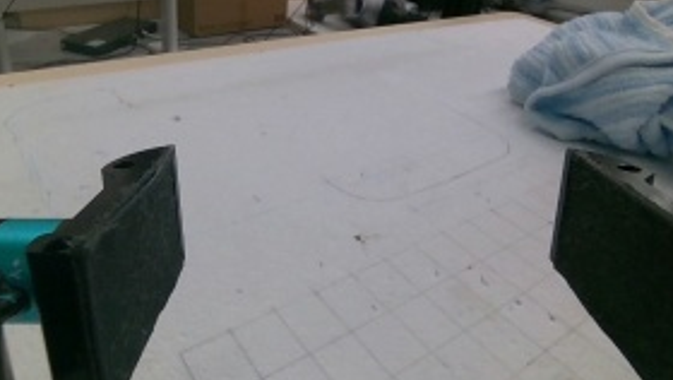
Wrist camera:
- I want to know how far the towel @ (x=633, y=82) is from the camera. In millimetres, please. Answer in a sentence.
- The camera sees the towel @ (x=633, y=82) at a depth of 339 mm.
- How do pixel (x=56, y=337) and pixel (x=525, y=179) compare, which is closer to the camera? Answer in a sentence.
- Out of pixel (x=56, y=337) and pixel (x=525, y=179), closest to the camera is pixel (x=56, y=337).
- If I drew a straight line from the towel @ (x=633, y=82) to pixel (x=111, y=318), how long would it be (millimetres)? Answer in a sentence.
- The 3D distance between the towel @ (x=633, y=82) and pixel (x=111, y=318) comes to 359 mm.
- Guess how far pixel (x=183, y=46) is from the lens. In millimetres, please. Answer in a sentence.
- The range from the camera to pixel (x=183, y=46) is 2267 mm.
- In this picture, how far from the camera is pixel (x=111, y=318) (millimetres)? Answer in a sentence.
- The camera sees pixel (x=111, y=318) at a depth of 72 mm.
